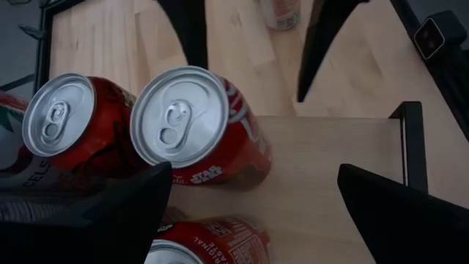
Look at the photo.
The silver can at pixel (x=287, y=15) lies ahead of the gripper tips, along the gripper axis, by 33.6 cm.
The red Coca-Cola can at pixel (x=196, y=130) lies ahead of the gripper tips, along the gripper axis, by 0.8 cm.
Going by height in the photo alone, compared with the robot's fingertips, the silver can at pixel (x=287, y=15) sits higher.
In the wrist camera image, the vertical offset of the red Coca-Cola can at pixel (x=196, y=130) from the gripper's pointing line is 1.9 cm up.
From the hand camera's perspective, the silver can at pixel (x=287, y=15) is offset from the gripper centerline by 10.7 cm up.
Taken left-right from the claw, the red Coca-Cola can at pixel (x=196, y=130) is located 2.9 cm to the left.
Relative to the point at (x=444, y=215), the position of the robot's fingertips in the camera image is higher.
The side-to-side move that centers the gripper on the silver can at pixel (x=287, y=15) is 7.4 cm to the right.
